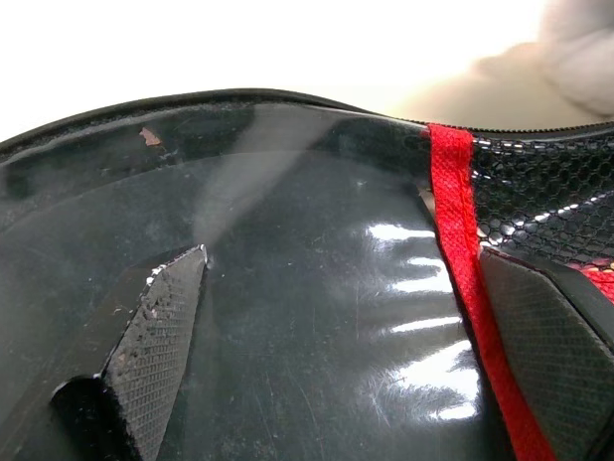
The surface at 372,236 is farther from the camera than the surface at 530,401 by 32 mm.
The depth of the surface at 226,11 is 189 mm.
The surface at 456,257 appears at a camera distance of 106 mm.
Out of the surface at 238,395 and the surface at 56,169, closest to the camera is the surface at 238,395.
The camera is separated from the surface at 265,241 by 110 mm.
As the crow flies, the surface at 265,241 to the surface at 238,395 is 40 mm.
The Euclidean distance from the surface at 56,169 to the surface at 372,236 measures 94 mm.
From the surface at 226,11 to the surface at 456,257 it is 162 mm.
